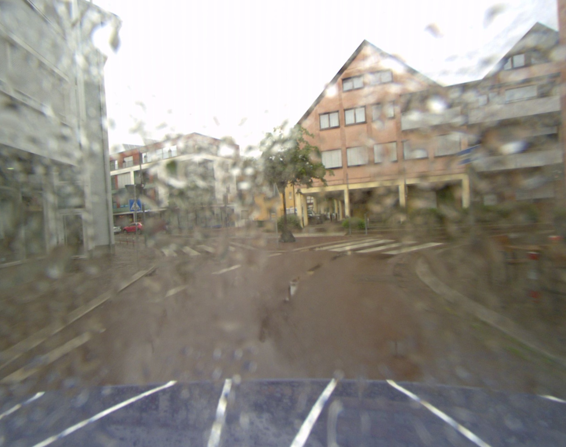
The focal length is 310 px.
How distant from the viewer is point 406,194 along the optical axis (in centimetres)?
2838

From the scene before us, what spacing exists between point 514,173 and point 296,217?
631 inches

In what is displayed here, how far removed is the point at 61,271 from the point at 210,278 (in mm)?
6154

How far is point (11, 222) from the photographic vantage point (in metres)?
7.35

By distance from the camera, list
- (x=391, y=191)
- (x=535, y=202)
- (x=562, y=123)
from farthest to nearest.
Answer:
1. (x=391, y=191)
2. (x=535, y=202)
3. (x=562, y=123)

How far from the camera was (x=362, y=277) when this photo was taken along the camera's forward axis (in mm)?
8333

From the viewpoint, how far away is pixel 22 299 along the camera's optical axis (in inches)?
251

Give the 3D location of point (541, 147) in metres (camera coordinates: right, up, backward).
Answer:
(19.76, 5.97, -28.65)

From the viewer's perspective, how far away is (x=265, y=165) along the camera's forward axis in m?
15.9

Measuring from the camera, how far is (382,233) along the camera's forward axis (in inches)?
800

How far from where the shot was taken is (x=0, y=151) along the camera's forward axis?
19.2 ft

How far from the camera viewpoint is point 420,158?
25.5 meters

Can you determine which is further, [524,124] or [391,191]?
[391,191]

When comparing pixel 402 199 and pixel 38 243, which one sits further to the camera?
pixel 402 199

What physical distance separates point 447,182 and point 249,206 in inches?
1153

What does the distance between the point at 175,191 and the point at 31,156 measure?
30114mm

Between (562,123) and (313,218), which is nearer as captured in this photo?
(562,123)

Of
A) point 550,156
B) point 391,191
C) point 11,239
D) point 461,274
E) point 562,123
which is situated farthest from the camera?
point 391,191

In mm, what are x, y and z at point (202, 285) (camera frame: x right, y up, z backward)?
(-2091, -1582, -7712)

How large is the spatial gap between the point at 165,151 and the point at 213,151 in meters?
9.36

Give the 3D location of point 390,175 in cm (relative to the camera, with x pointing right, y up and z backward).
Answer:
(788, 371, -2601)

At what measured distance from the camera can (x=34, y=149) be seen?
271 inches

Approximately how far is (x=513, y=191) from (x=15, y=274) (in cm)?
3078
